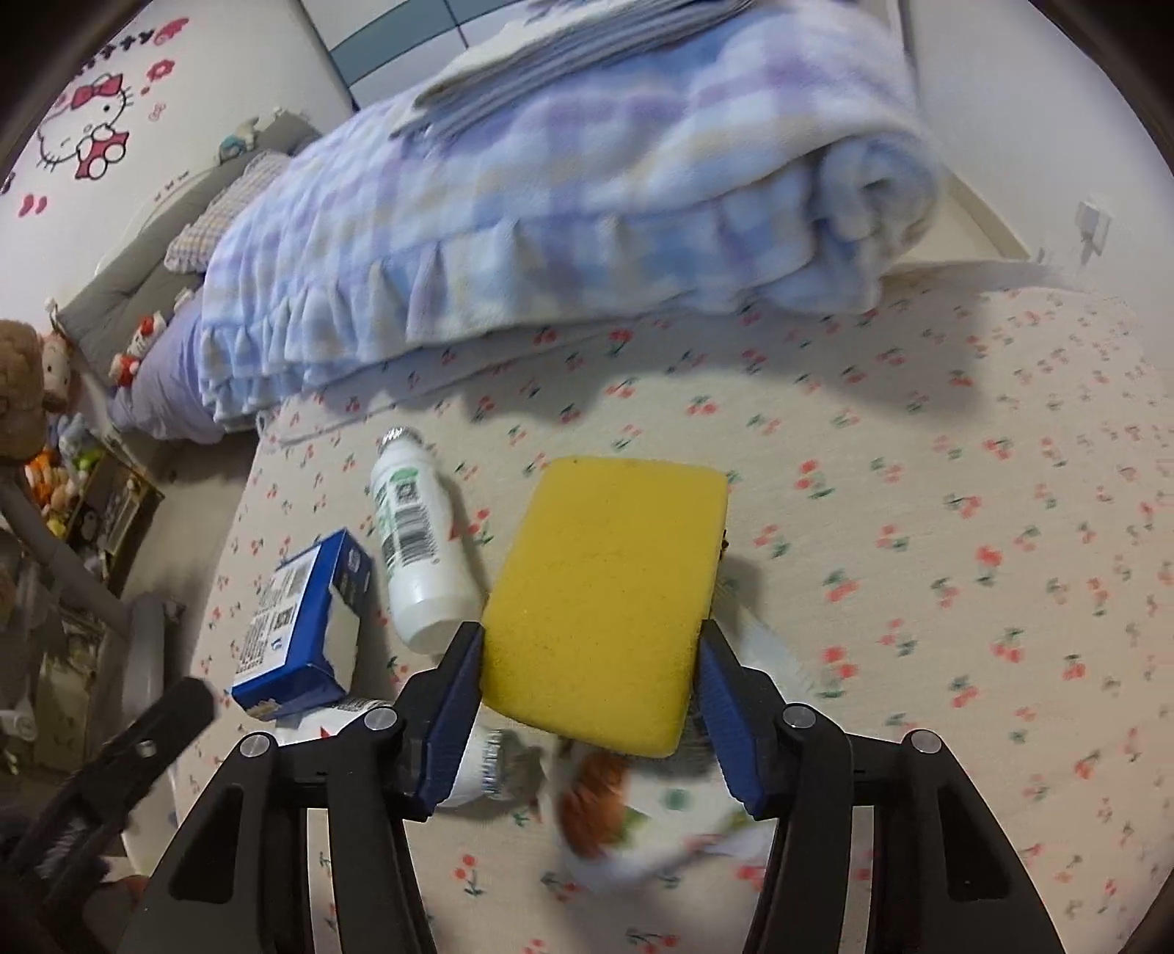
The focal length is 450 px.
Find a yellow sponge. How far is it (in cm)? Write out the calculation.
Position in the image: (610, 602)
Opposite edges: (499, 572), (705, 620)
Size in pixels = √((705 - 499)² + (620 - 572)²) = 212 px
True size ≈ 5.9 cm
Depth = focal length × true size / size in pixels = 450 × 5.9 / 212 = 12.5 cm
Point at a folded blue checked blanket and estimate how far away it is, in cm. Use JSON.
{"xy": [588, 206], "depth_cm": 16.7}
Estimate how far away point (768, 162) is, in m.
0.12
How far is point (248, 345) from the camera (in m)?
0.31
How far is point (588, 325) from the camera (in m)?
0.24
